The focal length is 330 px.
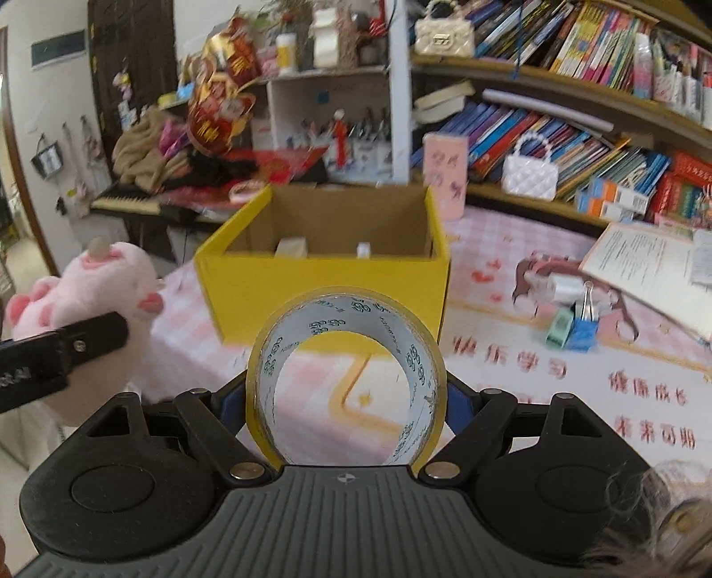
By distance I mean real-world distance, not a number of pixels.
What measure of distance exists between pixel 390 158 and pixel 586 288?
66.1 centimetres

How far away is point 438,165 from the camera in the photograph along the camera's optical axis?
56.0 cm

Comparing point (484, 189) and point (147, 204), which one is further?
point (147, 204)

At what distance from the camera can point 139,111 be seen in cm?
145.9

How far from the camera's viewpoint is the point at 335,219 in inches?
18.74

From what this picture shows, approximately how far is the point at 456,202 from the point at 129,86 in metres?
1.995

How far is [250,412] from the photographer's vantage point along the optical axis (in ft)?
0.337

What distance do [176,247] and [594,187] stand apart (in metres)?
1.637

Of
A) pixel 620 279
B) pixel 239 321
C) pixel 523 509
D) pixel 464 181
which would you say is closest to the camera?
pixel 523 509

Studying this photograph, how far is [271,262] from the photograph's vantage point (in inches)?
11.26

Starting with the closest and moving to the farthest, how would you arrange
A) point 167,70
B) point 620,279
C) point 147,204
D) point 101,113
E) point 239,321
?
point 239,321 → point 620,279 → point 147,204 → point 167,70 → point 101,113

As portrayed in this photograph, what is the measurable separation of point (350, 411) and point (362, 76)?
1.004 metres

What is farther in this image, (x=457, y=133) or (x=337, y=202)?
(x=457, y=133)

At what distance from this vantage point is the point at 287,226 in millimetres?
493

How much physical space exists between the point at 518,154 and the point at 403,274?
532 millimetres

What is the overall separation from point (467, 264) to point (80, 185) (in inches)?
100.12

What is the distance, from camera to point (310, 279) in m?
0.291

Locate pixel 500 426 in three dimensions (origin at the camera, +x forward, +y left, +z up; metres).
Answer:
(0.071, -0.038, -0.032)

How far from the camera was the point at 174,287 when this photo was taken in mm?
469

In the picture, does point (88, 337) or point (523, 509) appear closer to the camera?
point (523, 509)

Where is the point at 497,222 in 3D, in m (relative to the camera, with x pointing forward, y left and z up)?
(0.605, -0.305, 0.146)

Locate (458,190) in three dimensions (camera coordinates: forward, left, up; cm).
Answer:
(58.2, -21.4, 19.8)

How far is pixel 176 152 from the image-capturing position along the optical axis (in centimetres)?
97.5
